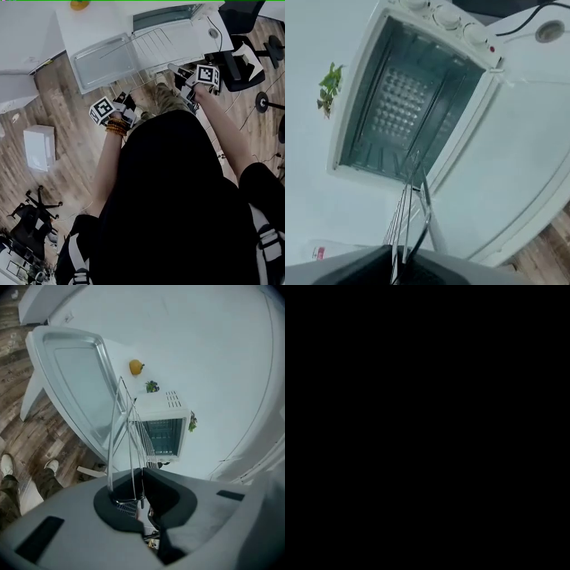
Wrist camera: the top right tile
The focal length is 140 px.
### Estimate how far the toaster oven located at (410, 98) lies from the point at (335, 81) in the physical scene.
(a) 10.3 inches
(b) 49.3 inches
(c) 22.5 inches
a

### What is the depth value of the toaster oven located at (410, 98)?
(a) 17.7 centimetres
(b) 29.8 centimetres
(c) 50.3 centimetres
c

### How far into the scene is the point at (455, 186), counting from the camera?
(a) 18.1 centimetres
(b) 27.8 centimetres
b

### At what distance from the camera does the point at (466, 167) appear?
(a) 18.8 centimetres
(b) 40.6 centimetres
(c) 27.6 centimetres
c

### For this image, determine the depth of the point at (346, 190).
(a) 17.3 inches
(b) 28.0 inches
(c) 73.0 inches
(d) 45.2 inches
b

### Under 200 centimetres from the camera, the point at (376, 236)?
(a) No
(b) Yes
b

